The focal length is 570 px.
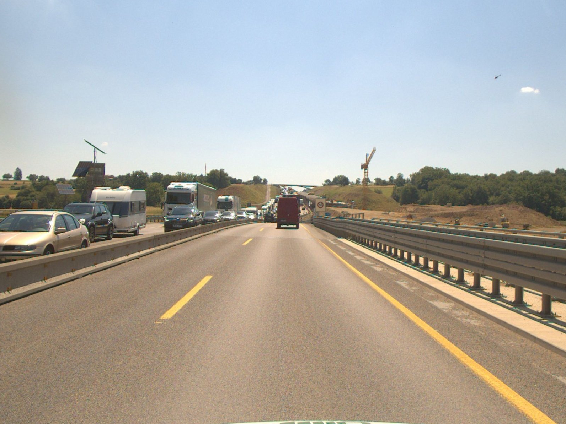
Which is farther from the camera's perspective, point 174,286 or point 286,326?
point 174,286

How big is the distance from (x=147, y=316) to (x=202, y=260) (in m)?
9.27

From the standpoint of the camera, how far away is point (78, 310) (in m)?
8.67

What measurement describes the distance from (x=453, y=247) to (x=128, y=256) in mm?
9376

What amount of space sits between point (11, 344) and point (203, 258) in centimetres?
1177

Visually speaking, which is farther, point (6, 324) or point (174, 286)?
point (174, 286)

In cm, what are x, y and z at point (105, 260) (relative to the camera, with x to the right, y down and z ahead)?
(-453, 117, 1473)

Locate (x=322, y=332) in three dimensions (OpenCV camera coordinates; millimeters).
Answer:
(505, 1463, 7307)

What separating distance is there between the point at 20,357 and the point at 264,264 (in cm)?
1079

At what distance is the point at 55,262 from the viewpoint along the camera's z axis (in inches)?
451

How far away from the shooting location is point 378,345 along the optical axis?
660 cm

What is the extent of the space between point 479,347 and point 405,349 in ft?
2.93

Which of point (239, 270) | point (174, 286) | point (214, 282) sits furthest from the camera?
point (239, 270)

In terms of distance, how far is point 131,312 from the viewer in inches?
339

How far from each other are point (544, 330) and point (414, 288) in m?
4.46

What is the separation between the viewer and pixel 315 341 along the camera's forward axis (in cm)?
683

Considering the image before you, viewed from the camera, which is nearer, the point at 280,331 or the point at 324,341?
the point at 324,341

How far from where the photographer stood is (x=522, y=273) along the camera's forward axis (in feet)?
29.4

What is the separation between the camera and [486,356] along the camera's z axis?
621 cm

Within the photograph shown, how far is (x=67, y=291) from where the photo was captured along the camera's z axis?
10.8 m

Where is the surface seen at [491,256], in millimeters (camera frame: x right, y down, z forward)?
(3690, 745, 10071)

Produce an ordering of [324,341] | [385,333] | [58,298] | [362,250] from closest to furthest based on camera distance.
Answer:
[324,341]
[385,333]
[58,298]
[362,250]

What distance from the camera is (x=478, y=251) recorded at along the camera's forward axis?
35.2 feet
